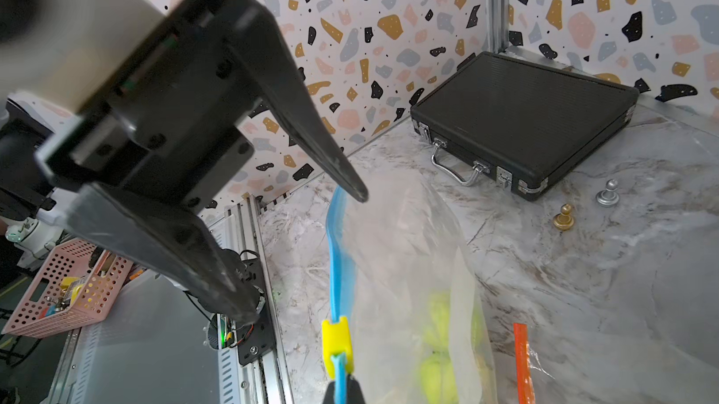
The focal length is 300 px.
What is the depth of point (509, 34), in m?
0.718
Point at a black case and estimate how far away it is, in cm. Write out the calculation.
Position in the image: (522, 117)
Opposite edges: (423, 99), (596, 148)
Span in the image = √((596 − 423)² + (148 − 99)²) = 180 px
True span ≈ 30.2 cm
Depth = focal length × true span / span in the image = 300 × 30.2 / 180 = 50.3 cm
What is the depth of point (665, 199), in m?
0.397
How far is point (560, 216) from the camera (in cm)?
42.6
